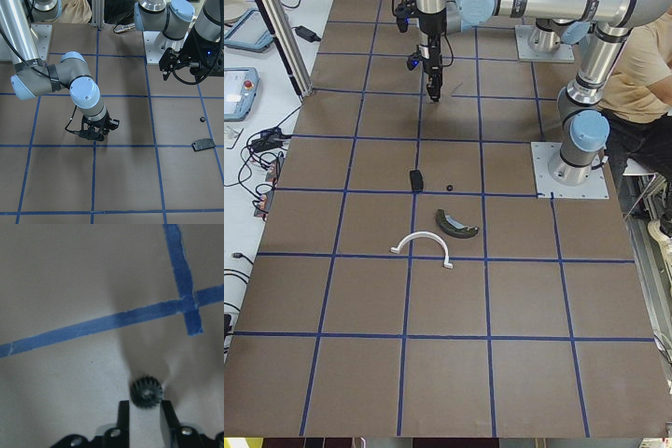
Query: How far apart are the jaw tips and the small black bearing gear at (145, 393)?
Result: 2 cm
